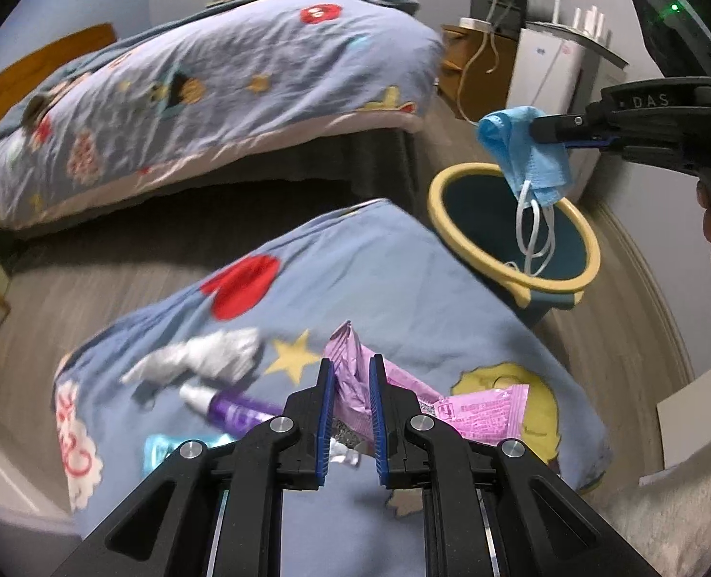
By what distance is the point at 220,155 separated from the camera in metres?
0.46

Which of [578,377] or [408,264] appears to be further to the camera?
[578,377]

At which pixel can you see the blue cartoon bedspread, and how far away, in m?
(378, 273), 0.317 m

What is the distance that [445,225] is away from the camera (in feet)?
1.07

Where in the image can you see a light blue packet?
[170,448]

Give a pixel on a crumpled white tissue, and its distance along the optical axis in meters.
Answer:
(203,359), 0.227 meters

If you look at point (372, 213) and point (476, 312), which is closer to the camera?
point (476, 312)

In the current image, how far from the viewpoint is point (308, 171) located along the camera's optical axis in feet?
1.83

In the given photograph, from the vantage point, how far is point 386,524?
17.3 centimetres

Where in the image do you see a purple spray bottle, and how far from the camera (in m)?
[237,407], 0.206 m

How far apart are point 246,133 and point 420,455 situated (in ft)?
1.71

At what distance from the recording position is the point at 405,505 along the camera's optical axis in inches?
7.17

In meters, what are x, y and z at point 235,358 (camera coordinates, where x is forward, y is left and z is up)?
(0.235, 0.102, -0.059)

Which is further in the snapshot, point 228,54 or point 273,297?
point 228,54

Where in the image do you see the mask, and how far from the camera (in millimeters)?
[523, 154], 158 millimeters

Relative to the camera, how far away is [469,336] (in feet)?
0.89

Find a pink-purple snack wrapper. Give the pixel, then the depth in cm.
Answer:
(478, 412), 10.6 cm

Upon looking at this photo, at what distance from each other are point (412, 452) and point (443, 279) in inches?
10.41

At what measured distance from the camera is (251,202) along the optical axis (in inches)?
30.39

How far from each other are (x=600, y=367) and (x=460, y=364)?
51.5cm

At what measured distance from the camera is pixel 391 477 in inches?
2.34

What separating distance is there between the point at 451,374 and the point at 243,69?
0.56 metres

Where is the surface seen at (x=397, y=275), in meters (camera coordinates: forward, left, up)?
(0.316, -0.045, 0.014)
